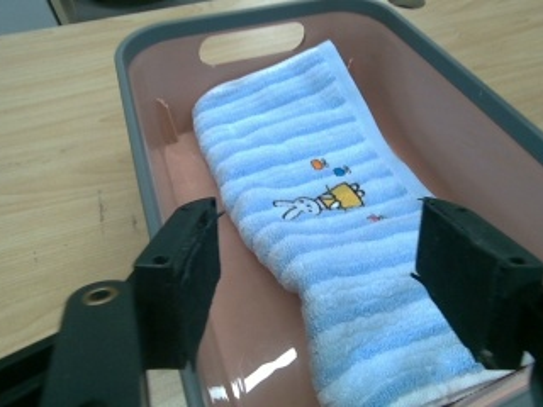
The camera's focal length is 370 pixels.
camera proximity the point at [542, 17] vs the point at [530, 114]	the point at [530, 114]
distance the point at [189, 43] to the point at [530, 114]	30.5 cm
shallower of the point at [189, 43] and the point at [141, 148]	the point at [141, 148]
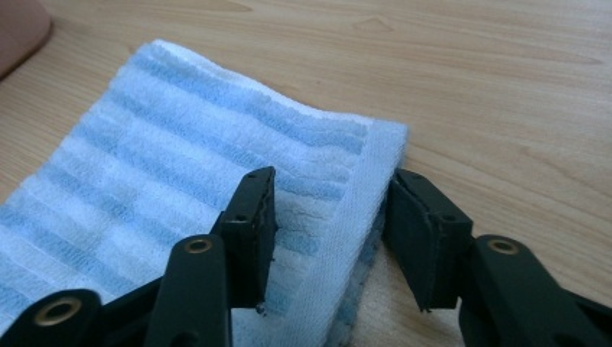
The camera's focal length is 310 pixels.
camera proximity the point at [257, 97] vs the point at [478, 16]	the point at [257, 97]
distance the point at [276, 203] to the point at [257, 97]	4.4 cm
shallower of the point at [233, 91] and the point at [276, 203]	the point at [276, 203]
